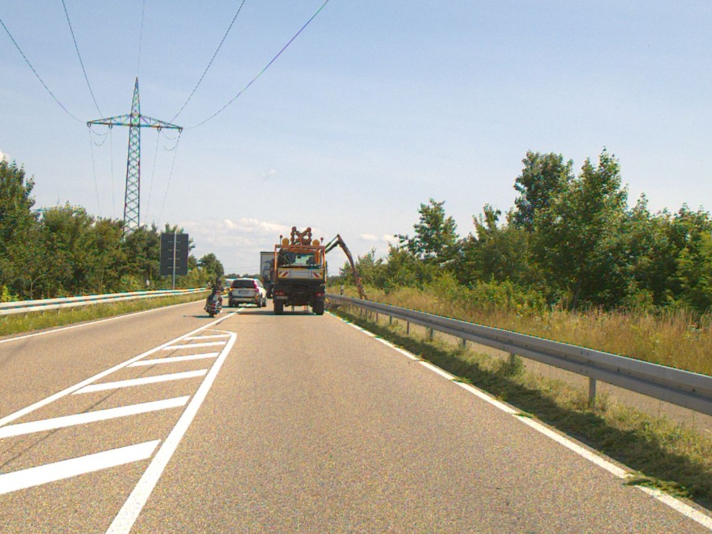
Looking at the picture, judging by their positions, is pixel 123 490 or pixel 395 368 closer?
pixel 123 490

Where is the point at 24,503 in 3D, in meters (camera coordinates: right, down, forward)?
(-2.24, 1.53, 6.85)

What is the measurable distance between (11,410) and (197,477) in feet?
14.1

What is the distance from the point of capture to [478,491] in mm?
7685

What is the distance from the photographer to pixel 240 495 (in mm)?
7335

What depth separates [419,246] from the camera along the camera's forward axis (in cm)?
7020

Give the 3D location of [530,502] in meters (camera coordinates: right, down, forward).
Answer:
(1.23, 1.58, 7.43)

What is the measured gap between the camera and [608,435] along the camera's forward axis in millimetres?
10283

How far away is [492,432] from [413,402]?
256 centimetres

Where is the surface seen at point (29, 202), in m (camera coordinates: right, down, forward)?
(-17.67, -3.33, 55.16)

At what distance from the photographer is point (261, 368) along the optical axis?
17.5 meters

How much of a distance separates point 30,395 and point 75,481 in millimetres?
5565

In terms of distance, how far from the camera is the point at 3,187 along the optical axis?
5368 cm

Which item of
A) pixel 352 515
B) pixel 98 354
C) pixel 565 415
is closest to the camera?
pixel 352 515

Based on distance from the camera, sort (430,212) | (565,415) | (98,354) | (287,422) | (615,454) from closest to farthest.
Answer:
(615,454) < (287,422) < (565,415) < (98,354) < (430,212)

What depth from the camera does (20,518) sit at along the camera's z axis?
21.3 ft

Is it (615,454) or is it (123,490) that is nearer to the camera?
(123,490)

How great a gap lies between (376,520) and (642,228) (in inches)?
1391

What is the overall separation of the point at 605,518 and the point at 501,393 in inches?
287

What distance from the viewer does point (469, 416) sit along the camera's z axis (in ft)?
38.7

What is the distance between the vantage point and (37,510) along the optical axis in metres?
6.75

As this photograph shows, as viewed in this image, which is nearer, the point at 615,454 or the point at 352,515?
the point at 352,515

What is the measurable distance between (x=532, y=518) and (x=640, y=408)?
6487mm
